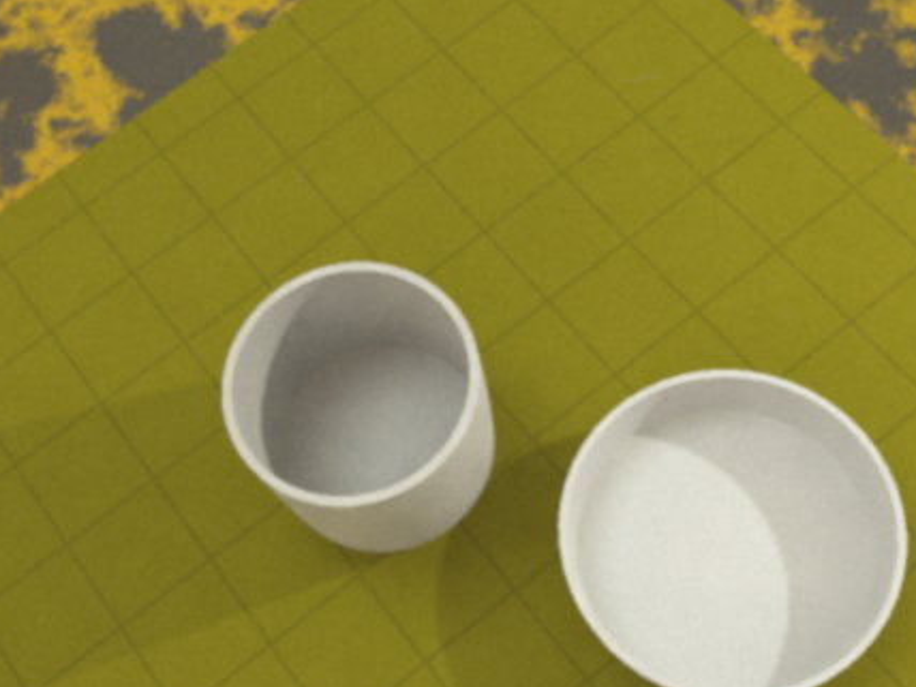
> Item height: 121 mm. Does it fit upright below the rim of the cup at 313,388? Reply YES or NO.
NO
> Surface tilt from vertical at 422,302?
1°
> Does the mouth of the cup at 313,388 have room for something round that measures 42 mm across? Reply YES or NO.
YES
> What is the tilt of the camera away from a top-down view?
24°
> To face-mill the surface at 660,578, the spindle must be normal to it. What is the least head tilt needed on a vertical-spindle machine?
0°
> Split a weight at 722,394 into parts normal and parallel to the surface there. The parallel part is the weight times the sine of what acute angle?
83°
